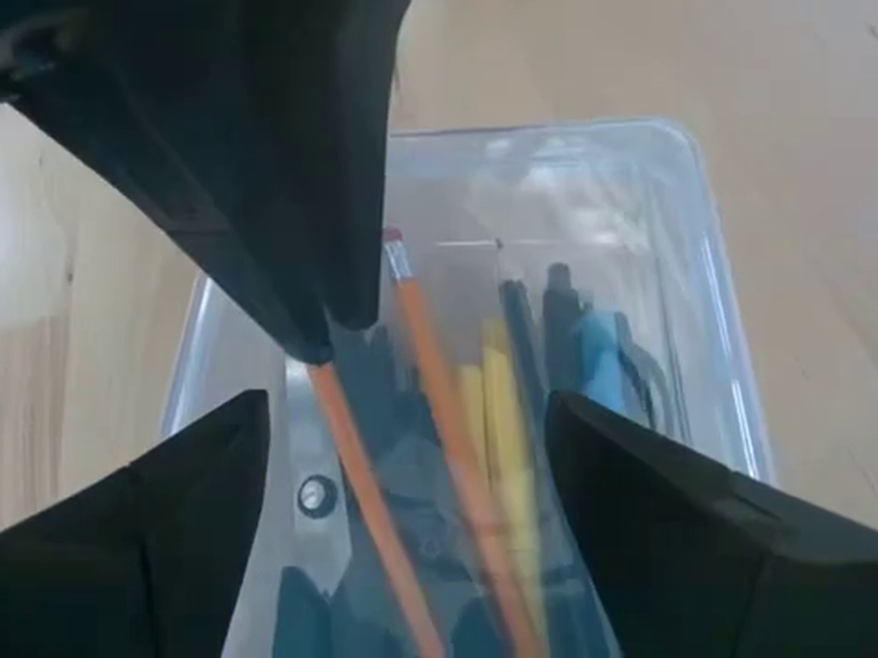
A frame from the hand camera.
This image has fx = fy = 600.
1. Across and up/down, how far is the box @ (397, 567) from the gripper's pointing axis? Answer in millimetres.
Go 1mm to the left and 45mm down.
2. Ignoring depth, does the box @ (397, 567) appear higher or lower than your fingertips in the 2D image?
In the 2D image, the box @ (397, 567) appears lower than the fingertips.
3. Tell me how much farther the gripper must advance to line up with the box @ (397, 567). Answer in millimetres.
14mm more.
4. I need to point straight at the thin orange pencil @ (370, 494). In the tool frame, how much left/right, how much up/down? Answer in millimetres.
Move 8mm to the left and 33mm down.
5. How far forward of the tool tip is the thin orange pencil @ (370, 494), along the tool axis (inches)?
It's 1.0in.
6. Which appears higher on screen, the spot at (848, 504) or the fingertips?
The fingertips are higher in the picture.
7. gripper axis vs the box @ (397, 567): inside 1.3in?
No
